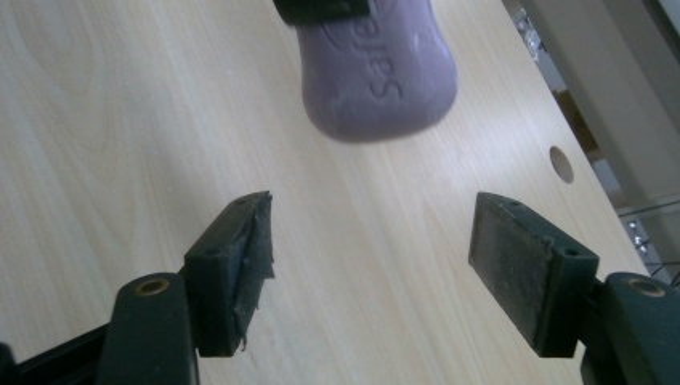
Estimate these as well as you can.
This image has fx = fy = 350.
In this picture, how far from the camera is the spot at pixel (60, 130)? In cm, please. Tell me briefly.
15.9 cm from the camera.
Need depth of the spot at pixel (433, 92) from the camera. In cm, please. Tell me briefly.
It's about 10.5 cm away.
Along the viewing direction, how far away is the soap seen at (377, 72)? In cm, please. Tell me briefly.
That's 10.0 cm.
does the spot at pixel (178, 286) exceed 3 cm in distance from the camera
Yes.
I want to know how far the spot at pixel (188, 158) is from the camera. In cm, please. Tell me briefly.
That's 18.5 cm.
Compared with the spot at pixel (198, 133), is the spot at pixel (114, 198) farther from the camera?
No.
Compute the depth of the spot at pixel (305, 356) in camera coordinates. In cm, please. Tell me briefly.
I'd estimate 18.2 cm.
